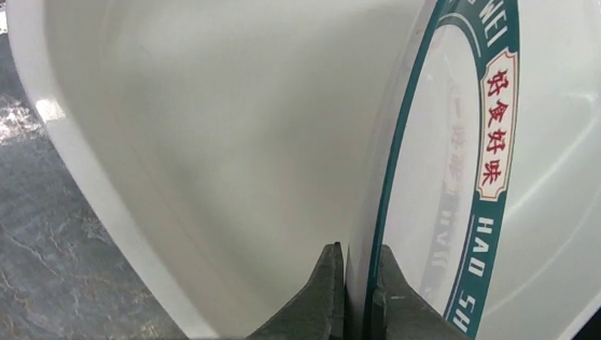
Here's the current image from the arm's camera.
- If I'm looking through this camera, how far away is the spot at (345, 17)? No need to be exact.
- Around 25 cm.
- does the camera sit more than 40 cm from the spot at (234, 29)
- No
- Which is at less depth: the spot at (275, 190) or the spot at (455, 71)?
- The spot at (455, 71) is closest.
- The spot at (206, 124) closer than 60 cm to the lens?
- Yes
- How far into the scene is the spot at (586, 154), counting from the camera? No need to be exact.
- I'd estimate 32 cm.
- Judging from the image, how far is the spot at (455, 71) from the spot at (206, 124)? No need to be exact.
- Estimated: 12 cm.
- depth from camera for the spot at (500, 314)
No need to be exact.
- Approximately 26 cm.
